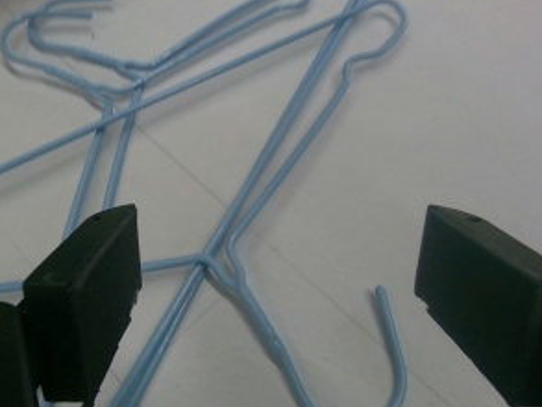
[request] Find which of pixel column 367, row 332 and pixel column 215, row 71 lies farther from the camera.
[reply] pixel column 215, row 71
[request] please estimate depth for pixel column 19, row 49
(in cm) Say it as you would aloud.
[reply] twenty-six centimetres
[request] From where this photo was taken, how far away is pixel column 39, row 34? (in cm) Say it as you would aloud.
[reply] twenty-seven centimetres
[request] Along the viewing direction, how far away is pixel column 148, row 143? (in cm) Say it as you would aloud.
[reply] twenty-three centimetres
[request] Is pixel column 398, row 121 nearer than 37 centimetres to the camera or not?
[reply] yes
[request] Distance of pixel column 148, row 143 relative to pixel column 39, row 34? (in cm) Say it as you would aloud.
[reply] thirteen centimetres
